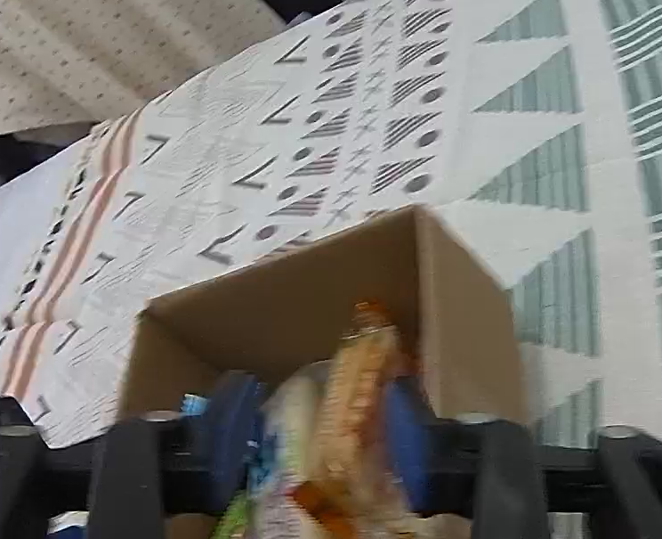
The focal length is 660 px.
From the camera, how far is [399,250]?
10.40 inches

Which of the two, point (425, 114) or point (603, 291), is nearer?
point (603, 291)

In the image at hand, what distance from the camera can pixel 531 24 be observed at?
0.448 meters

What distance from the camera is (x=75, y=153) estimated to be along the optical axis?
860 millimetres

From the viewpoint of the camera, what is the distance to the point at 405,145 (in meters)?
0.453

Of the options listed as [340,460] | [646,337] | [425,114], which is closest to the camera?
[340,460]

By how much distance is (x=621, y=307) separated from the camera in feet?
0.917

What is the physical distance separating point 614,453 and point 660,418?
0.184 meters

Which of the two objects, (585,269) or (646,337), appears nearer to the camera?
(646,337)

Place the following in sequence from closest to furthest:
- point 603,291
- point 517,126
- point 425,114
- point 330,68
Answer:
point 603,291 < point 517,126 < point 425,114 < point 330,68

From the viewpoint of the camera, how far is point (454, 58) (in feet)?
1.576

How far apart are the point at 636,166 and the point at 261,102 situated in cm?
41.2

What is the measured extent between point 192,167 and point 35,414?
281mm

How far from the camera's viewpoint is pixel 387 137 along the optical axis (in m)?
0.476

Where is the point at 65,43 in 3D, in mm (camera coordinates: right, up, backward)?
(-380, 319, -855)

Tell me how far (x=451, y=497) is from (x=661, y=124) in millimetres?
305

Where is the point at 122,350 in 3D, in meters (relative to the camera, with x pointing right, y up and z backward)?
(-0.164, -0.065, -0.504)

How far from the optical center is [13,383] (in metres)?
0.597

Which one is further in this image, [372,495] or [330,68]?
[330,68]

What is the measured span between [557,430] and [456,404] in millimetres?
89

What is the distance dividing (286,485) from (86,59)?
80.1 cm

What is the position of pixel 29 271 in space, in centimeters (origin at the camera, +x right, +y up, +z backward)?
(-35.5, -0.6, -72.8)

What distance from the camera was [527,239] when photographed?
1.105 ft
